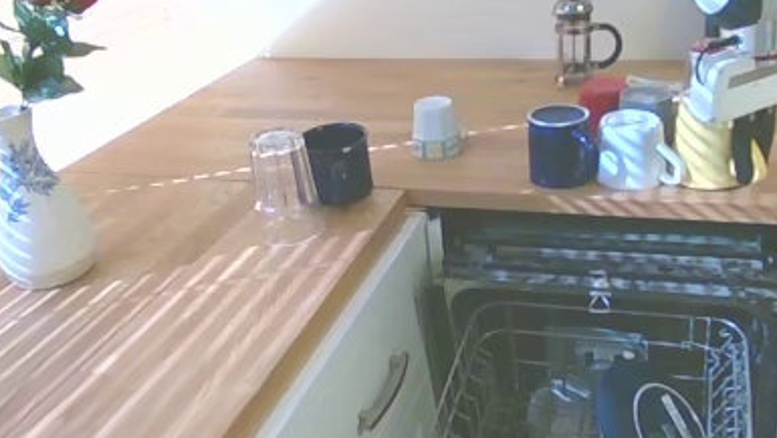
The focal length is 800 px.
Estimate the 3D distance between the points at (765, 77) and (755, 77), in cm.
1.6
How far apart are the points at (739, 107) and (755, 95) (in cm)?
2.9
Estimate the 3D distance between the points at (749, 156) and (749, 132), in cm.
3.3
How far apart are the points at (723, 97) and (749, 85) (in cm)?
4.4
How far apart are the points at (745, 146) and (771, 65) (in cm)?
10.3
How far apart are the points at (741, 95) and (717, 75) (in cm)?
5.3
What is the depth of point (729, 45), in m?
0.93
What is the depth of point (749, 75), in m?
0.95
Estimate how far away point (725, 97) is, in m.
0.93
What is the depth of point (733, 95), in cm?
93.7
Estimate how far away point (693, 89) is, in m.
0.94
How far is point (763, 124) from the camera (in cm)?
99.0
